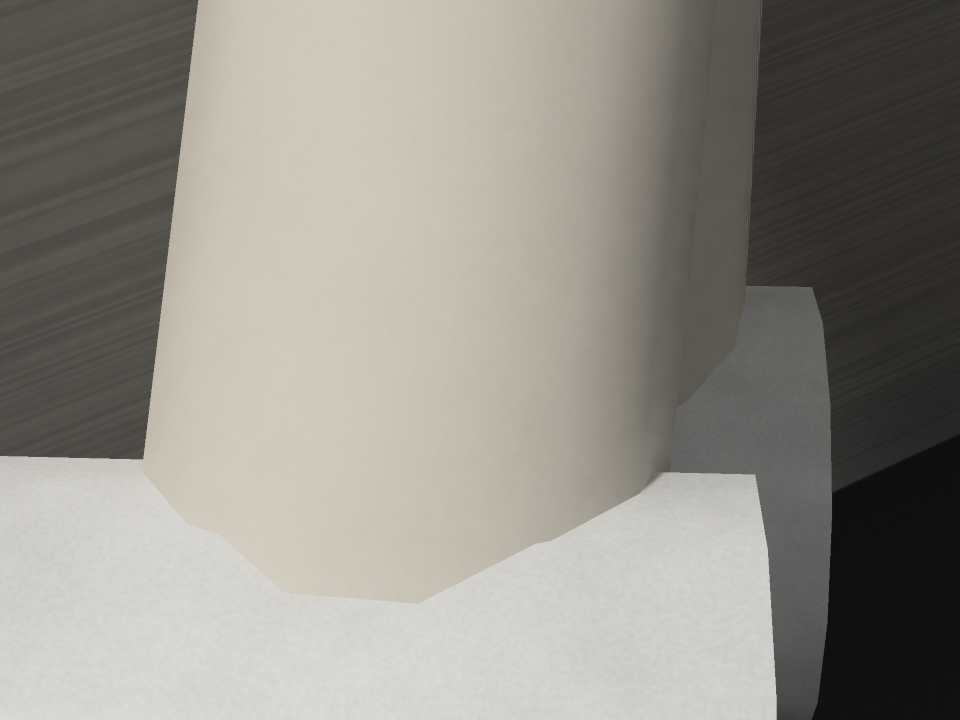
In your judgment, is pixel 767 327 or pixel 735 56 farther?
pixel 767 327

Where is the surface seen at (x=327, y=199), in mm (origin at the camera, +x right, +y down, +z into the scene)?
(-19, -20, 238)

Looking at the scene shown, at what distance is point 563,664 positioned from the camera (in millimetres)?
226

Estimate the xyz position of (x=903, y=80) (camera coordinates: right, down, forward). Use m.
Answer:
(0.123, -0.081, 0.543)

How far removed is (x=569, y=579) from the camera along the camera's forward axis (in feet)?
0.768

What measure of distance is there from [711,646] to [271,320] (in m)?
0.069

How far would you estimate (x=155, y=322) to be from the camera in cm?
46.5

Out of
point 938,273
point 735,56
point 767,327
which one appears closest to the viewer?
point 735,56

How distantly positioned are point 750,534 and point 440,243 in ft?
0.179

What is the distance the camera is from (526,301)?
0.239 m

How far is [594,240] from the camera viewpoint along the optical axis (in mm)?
243

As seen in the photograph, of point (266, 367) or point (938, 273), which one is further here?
point (938, 273)

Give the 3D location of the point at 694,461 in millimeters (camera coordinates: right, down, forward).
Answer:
(42, 20, 368)

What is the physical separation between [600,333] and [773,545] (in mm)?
134

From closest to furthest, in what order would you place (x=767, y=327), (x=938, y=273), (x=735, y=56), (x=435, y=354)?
(x=435, y=354) < (x=735, y=56) < (x=767, y=327) < (x=938, y=273)

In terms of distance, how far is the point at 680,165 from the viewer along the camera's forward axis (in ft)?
0.848

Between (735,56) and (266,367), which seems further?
(735,56)

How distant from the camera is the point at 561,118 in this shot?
0.791ft

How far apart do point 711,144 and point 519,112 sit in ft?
0.393

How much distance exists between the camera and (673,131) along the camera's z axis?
25.4 centimetres

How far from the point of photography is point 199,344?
0.247m

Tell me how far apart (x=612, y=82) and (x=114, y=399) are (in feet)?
0.857

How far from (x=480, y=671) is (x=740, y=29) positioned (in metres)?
0.166
